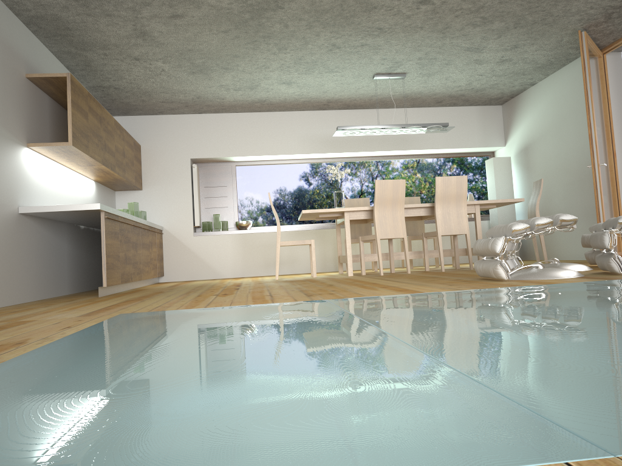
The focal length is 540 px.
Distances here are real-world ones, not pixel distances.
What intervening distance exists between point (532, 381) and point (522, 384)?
0.03 meters

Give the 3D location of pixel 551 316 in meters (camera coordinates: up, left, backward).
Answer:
(-0.33, -0.80, -1.79)

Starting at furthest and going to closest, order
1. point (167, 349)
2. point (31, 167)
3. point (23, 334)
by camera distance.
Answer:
point (31, 167) > point (23, 334) > point (167, 349)

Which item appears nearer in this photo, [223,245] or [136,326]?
[136,326]

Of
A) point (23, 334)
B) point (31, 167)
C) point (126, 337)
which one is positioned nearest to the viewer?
point (126, 337)

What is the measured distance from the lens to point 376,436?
2.37ft

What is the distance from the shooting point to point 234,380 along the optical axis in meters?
1.11

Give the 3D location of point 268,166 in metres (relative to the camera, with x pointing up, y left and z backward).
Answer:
(0.79, 0.67, -8.47)

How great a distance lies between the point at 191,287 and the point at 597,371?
15.7 feet

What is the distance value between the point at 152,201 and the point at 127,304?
449 centimetres

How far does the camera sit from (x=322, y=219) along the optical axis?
6768 millimetres

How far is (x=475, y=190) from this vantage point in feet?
28.9

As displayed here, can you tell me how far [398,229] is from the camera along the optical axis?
5.82 m

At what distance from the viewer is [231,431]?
2.55 feet

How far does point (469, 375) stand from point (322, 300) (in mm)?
1976

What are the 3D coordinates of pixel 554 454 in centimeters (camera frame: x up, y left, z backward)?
(-28, -28, -62)

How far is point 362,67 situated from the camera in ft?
21.0

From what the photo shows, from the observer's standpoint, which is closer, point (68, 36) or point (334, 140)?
point (68, 36)

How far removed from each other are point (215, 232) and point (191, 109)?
181 centimetres

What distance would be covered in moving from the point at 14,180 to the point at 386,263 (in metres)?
5.23

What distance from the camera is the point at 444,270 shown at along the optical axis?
5.90 m

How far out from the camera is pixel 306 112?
26.8 ft
